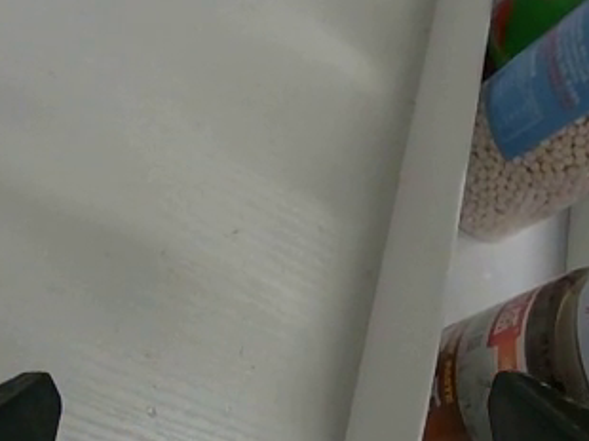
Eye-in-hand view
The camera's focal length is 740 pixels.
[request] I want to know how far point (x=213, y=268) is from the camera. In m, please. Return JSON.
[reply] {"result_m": 0.241}
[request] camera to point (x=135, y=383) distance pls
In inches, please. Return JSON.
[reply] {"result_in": 8.4}
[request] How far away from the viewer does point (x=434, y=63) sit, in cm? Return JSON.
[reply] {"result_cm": 32.5}
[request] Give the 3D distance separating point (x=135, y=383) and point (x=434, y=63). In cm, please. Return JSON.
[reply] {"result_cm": 19.2}
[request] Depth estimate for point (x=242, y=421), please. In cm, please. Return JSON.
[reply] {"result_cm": 22.4}
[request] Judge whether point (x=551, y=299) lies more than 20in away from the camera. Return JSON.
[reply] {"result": false}
